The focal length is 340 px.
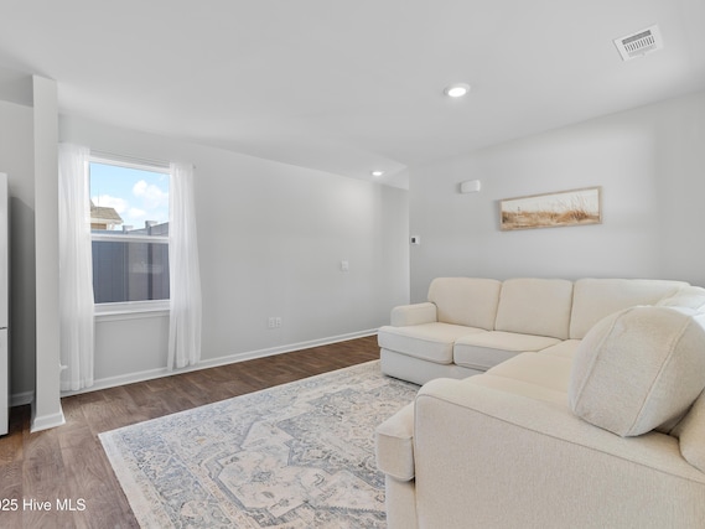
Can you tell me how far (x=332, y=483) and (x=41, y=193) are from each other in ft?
8.69

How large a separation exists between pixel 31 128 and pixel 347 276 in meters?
3.60

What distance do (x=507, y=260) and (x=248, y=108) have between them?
9.53 ft

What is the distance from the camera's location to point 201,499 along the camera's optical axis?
65.7 inches

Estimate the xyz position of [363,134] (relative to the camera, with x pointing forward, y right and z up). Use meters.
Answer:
(3.44, 0.12, 1.30)

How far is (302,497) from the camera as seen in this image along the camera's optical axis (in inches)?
64.6

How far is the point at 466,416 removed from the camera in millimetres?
994

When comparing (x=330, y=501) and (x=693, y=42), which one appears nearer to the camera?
(x=330, y=501)

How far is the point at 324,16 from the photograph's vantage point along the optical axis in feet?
5.93

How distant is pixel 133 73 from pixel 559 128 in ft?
11.6

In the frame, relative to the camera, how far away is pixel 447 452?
102cm

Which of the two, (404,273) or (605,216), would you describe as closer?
(605,216)

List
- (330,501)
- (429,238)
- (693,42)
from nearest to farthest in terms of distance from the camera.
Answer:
1. (330,501)
2. (693,42)
3. (429,238)

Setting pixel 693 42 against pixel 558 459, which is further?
pixel 693 42

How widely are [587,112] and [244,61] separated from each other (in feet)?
9.12

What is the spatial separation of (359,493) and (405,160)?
11.9 ft

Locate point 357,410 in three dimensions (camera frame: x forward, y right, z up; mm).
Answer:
(2564, 43, -1087)

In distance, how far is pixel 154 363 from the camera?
351 centimetres

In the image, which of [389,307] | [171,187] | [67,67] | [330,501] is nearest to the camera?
[330,501]

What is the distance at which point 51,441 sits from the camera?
227 cm

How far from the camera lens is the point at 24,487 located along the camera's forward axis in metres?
1.81

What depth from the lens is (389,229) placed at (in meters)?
5.71

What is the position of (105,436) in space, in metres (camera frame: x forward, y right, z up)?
(2.31, -1.59, -1.11)
